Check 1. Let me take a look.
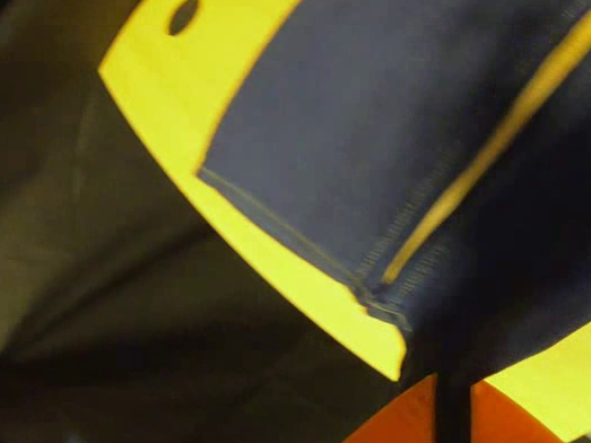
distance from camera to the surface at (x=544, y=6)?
roughly 14 centimetres
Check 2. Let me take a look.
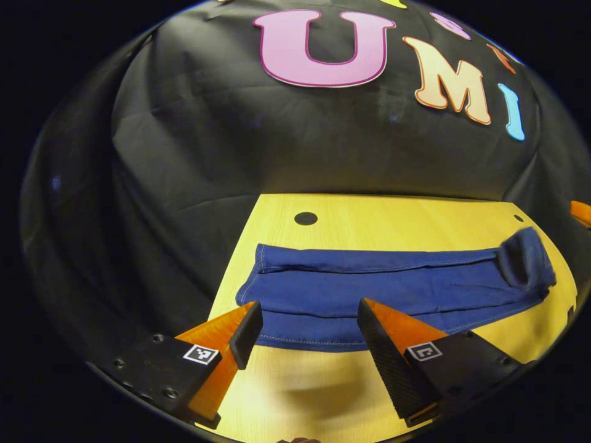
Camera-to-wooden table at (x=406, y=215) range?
roughly 47 centimetres
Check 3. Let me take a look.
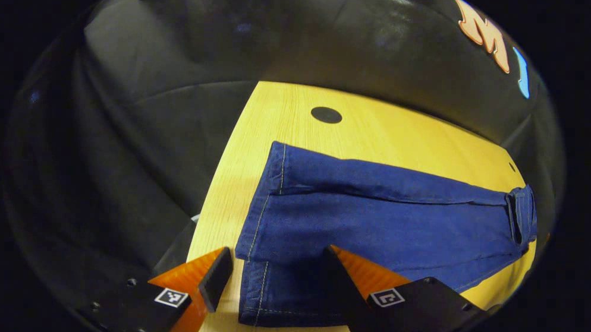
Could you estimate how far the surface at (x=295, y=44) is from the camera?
roughly 32 centimetres
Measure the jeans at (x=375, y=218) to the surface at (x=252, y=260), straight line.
roughly 13 centimetres
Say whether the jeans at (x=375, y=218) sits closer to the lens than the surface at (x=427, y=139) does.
yes
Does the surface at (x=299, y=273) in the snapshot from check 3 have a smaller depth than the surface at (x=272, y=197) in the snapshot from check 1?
yes
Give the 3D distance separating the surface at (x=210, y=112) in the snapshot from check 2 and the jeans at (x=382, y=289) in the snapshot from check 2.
roughly 60 centimetres
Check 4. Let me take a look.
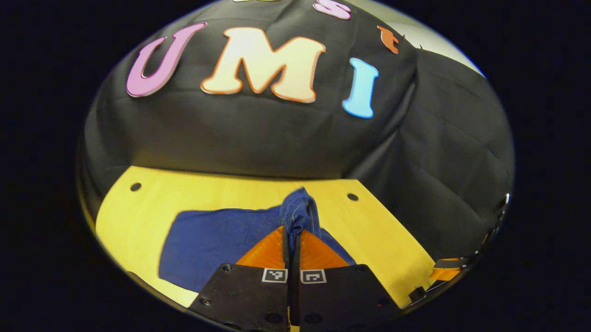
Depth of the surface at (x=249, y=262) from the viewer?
roughly 7 centimetres
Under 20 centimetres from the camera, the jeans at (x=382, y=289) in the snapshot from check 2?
no
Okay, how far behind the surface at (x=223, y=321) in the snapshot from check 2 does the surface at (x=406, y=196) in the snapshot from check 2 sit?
roughly 44 centimetres
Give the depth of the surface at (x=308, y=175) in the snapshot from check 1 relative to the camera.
roughly 26 centimetres
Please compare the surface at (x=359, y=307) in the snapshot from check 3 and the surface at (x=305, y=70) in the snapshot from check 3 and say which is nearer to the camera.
the surface at (x=359, y=307) in the snapshot from check 3
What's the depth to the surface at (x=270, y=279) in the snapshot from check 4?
roughly 6 centimetres
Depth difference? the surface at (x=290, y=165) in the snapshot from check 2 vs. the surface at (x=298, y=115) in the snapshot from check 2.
roughly 10 centimetres
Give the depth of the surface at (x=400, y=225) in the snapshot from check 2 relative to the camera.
roughly 43 centimetres
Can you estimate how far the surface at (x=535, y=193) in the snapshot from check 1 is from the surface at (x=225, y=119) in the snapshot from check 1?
roughly 25 centimetres
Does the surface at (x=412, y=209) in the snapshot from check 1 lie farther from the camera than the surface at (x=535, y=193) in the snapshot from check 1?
yes
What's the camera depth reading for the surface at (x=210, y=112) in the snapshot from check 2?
roughly 41 centimetres
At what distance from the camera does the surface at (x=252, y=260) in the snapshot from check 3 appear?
roughly 14 centimetres
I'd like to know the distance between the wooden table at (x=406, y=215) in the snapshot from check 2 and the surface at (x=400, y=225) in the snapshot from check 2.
roughly 6 centimetres
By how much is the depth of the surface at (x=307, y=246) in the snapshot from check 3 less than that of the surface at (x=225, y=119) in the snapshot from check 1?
15 centimetres
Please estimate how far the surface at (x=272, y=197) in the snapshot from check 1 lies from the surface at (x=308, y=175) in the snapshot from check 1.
roughly 4 centimetres
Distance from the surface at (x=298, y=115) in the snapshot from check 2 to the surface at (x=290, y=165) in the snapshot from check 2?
roughly 16 centimetres
